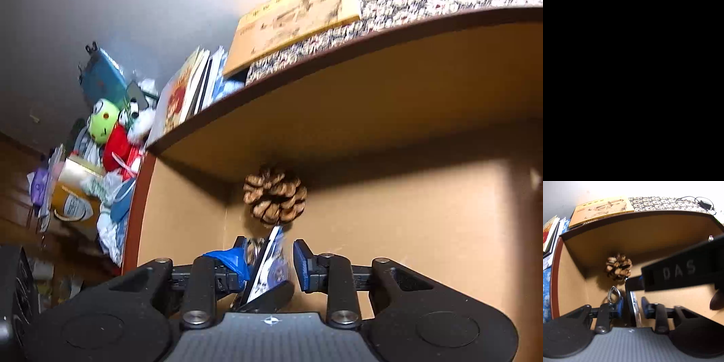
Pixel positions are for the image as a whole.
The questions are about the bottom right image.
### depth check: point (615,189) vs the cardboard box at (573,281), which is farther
point (615,189)

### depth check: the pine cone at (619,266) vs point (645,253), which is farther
point (645,253)

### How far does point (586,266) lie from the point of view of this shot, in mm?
197

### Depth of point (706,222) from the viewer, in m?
0.183

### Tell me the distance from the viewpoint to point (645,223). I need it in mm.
160

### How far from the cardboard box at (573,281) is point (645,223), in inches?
5.9

